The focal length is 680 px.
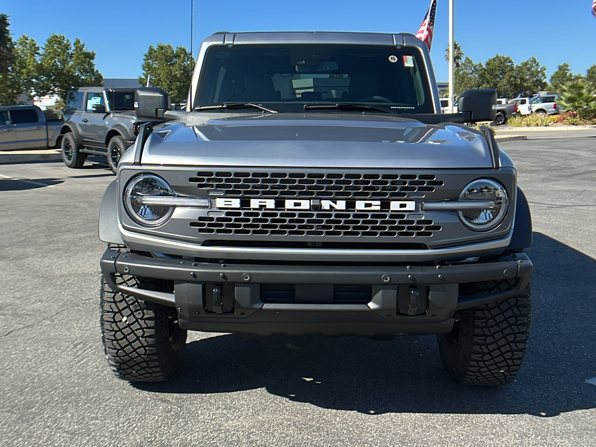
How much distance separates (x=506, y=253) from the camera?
121 inches

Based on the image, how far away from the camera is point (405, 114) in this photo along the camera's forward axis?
14.1 feet

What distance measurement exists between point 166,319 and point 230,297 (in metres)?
0.57

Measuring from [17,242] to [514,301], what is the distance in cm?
609

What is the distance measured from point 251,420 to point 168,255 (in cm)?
89

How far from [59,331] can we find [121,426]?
162 centimetres

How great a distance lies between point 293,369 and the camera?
3839 millimetres

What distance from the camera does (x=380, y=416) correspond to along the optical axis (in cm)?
325

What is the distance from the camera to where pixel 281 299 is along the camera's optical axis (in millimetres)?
2902

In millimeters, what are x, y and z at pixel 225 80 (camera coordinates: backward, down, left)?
(-4732, -998, 505)

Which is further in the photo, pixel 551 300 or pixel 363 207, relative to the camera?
pixel 551 300

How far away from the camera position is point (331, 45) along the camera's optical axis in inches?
189

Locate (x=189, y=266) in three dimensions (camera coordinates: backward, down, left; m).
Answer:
(-2.88, 0.18, 0.46)

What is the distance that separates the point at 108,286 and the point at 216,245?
0.60m

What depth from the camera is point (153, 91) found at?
183 inches

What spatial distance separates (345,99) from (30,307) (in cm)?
283

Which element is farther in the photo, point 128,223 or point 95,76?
point 95,76

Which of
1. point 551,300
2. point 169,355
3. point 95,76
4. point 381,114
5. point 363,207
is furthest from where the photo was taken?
point 95,76

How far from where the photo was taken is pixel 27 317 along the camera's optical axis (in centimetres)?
488

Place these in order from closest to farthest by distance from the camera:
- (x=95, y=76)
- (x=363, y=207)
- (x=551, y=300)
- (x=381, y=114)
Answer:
(x=363, y=207) → (x=381, y=114) → (x=551, y=300) → (x=95, y=76)

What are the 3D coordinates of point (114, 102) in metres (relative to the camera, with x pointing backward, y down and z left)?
(-15.42, -2.76, 4.16)

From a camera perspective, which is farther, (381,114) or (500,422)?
(381,114)

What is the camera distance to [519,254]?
10.1 feet
